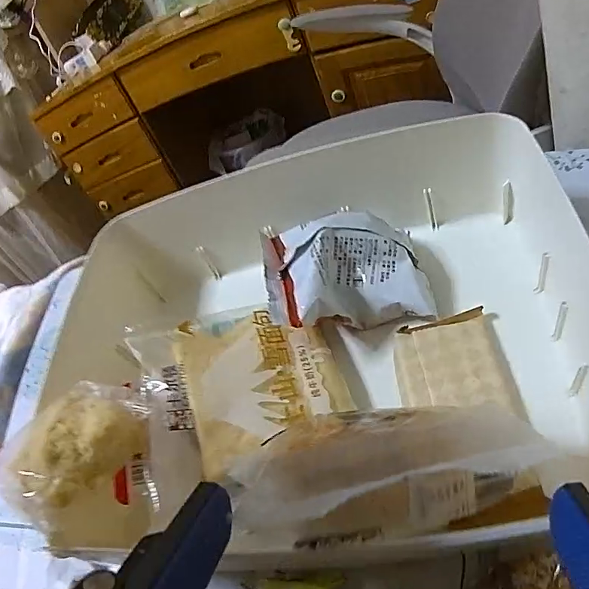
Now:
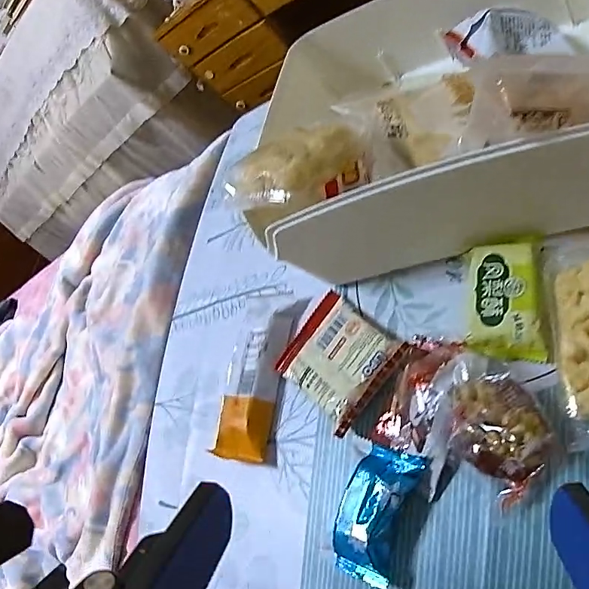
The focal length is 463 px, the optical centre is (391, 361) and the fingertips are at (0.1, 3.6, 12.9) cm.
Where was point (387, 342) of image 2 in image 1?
out of view
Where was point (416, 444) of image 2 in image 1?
out of view
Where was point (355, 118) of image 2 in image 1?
[140, 388]
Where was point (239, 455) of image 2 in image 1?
out of view
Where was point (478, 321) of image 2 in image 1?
out of view
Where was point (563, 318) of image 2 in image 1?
out of view
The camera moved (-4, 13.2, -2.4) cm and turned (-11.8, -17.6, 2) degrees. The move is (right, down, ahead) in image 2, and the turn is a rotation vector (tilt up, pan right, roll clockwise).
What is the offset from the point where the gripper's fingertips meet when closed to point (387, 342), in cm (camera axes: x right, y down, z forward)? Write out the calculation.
Same point in image 1: out of view, so can't triangulate
Depth by eye ≈ 27.7 cm
Right of the camera = (x − centre x) × depth / focal length = (387 − 391) × 27.7 / 463 = -0.2 cm
Down from the camera = (y − centre y) × depth / focal length = (342 − 361) × 27.7 / 463 = -1.1 cm
Offset = (right, down, depth) − fingertips = (-0.2, -1.1, 27.7) − (0.1, 3.6, 12.9) = (-0.3, -4.7, 14.8) cm
Is that point where the fingertips would close? no
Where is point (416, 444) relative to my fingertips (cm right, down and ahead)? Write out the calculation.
Same point in image 1: out of view, so can't triangulate
Depth by eye ≈ 24.7 cm
Right of the camera = (x − centre x) × depth / focal length = (416 − 391) × 24.7 / 463 = 1.3 cm
Down from the camera = (y − centre y) × depth / focal length = (444 − 361) × 24.7 / 463 = 4.4 cm
Offset = (right, down, depth) − fingertips = (1.3, 4.4, 24.7) − (0.1, 3.6, 12.9) = (1.2, 0.8, 11.8) cm
Is that point where the fingertips would close? no
